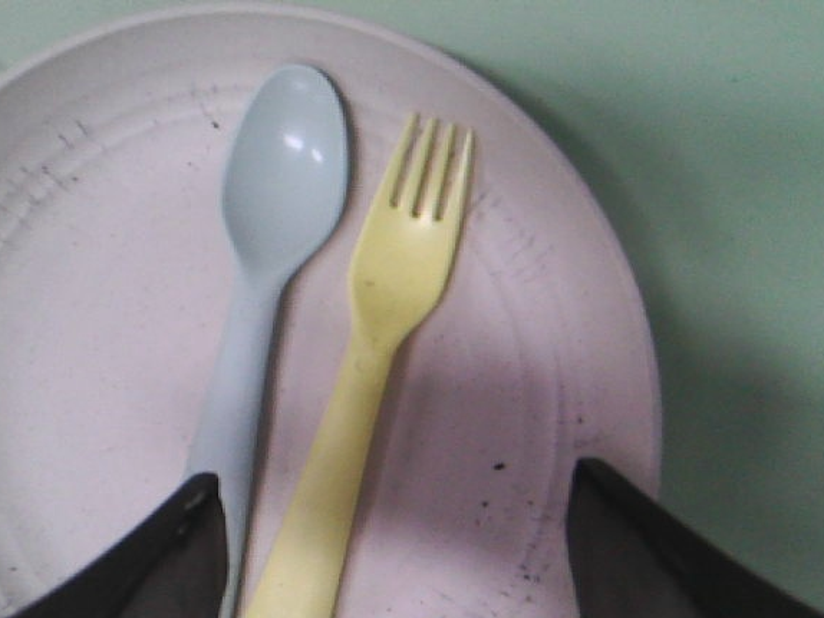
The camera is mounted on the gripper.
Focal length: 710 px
<question>How far does the arm still need to advance before the fingertips are even with the fork? (Unit: centimetres)</question>
<answer>8 cm</answer>
<question>whats the distance gripper tips -> the spoon
(Unit: centimetres)</question>
<answer>10 cm</answer>
<question>In the image seen by the wrist camera, must the arm shift upward or downward to aim at the fork?</question>
<answer>up</answer>
<question>how far should the hand go to the side and up or down to be in front of the plate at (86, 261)
(Unit: centimetres)</question>
<answer>9 cm to the left and 2 cm up</answer>
